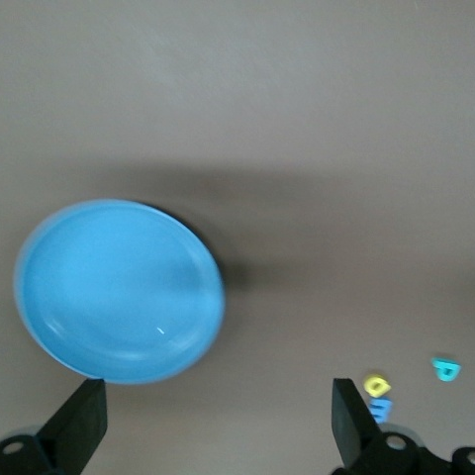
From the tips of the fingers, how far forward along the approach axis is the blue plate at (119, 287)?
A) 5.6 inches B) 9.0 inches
B
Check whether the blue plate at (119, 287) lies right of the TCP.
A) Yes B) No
B
